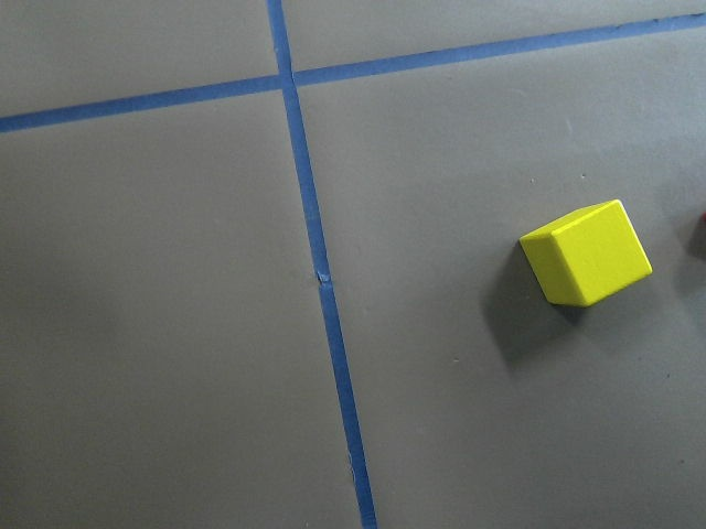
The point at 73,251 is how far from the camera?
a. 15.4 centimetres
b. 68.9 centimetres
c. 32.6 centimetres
c. 32.6 centimetres
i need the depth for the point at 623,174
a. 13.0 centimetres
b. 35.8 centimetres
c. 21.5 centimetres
b. 35.8 centimetres
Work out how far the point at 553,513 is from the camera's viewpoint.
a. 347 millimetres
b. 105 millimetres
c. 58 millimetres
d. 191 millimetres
a. 347 millimetres
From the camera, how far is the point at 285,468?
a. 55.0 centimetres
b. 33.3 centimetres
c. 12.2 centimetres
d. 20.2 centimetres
b. 33.3 centimetres
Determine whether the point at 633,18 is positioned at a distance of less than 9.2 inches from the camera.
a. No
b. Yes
a. No
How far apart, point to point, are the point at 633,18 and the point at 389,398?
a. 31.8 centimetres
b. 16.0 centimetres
a. 31.8 centimetres
